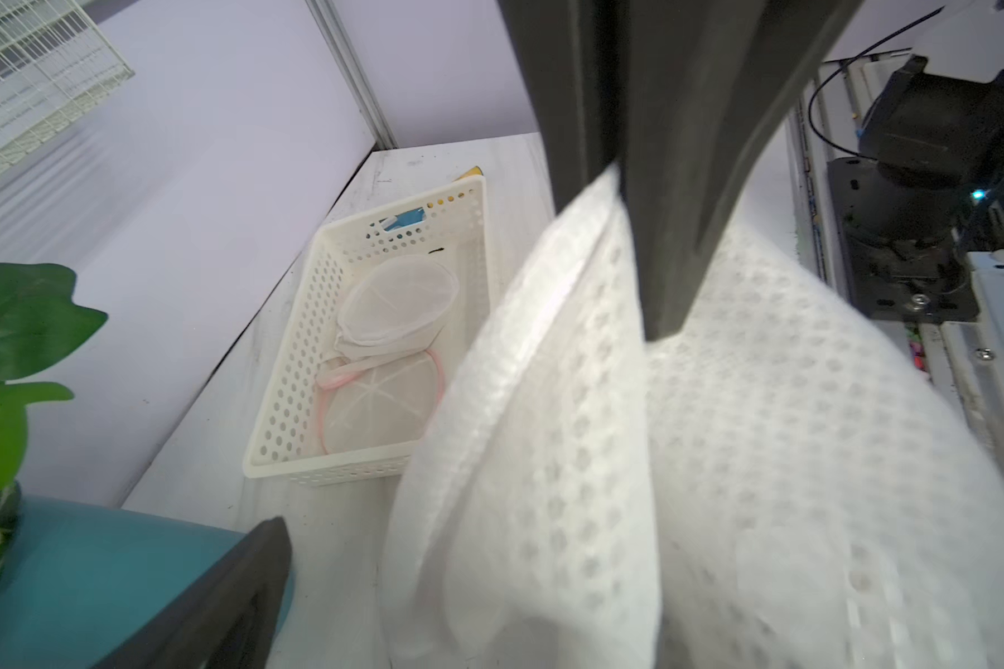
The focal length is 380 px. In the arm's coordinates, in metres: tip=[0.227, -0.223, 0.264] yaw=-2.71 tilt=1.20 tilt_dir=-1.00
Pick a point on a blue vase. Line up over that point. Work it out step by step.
Blue vase: at (98, 565)
Spot straight below the gripper: (579, 627)
Error right in the picture ≈ -0.254 m
Error up in the picture ≈ 0.022 m
Picture right, in the arm's axes = (cos(yaw), sin(yaw)) = (cos(-2.71), sin(-2.71)) = (-0.908, -0.418)
Picture up, in the arm's axes = (-sin(yaw), cos(yaw)) = (0.418, -0.908)
Move = error right × picture right + error up × picture up = -0.254 × (-0.908, -0.418) + 0.022 × (0.418, -0.908) = (0.240, 0.086) m
Target = tip + move = (0.227, -0.223) + (0.240, 0.086) = (0.467, -0.137) m
Length of the move = √(0.240² + 0.086²) = 0.255 m
Already lined up (within 0.02 m)? 0.255 ≥ 0.02, so no
